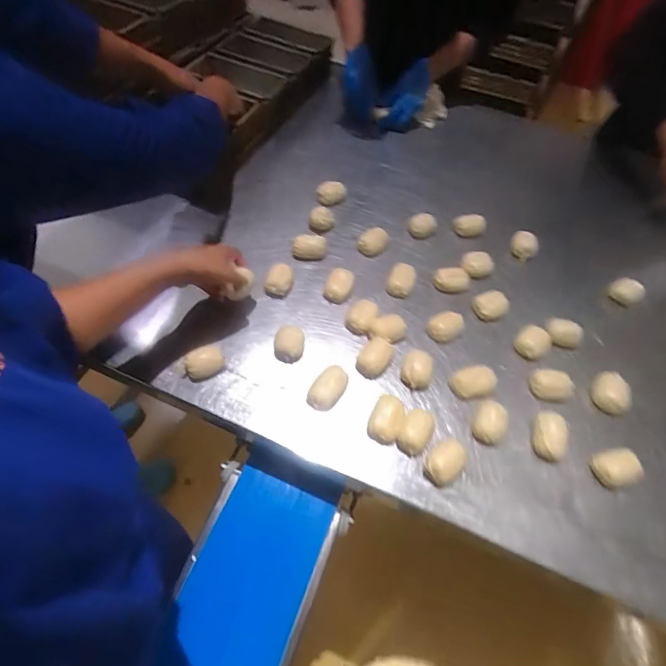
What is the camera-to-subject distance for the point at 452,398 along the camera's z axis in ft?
1.963

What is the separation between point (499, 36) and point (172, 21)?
2.930 ft

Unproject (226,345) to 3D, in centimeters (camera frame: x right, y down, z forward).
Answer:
(-16.1, 1.9, 62.6)

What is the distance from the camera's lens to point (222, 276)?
1.866 feet

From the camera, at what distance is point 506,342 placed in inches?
26.50

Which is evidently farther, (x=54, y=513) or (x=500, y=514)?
(x=500, y=514)

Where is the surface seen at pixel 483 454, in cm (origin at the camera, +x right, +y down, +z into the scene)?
(20.5, 16.5, 55.9)

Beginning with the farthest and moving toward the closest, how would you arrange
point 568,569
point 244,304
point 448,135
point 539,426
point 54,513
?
1. point 448,135
2. point 244,304
3. point 539,426
4. point 568,569
5. point 54,513

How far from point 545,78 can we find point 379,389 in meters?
1.617

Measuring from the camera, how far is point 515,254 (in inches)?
29.92

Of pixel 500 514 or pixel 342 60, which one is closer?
pixel 500 514

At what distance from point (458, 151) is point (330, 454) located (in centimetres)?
88.3

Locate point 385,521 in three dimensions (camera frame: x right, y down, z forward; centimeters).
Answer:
(13.5, 48.2, 105.1)

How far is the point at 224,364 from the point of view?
2.003ft

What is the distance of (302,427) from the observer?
575 millimetres

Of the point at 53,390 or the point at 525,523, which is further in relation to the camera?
the point at 525,523

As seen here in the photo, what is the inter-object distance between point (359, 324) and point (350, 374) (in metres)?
0.086

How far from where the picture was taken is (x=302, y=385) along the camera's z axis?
597 mm

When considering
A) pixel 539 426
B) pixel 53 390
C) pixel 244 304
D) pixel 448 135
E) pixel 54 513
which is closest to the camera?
pixel 54 513

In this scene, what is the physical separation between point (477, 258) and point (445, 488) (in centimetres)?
40.4

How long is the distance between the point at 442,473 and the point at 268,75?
36.35 inches

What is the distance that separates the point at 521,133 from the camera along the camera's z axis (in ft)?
3.497

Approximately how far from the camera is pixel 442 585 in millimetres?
1050
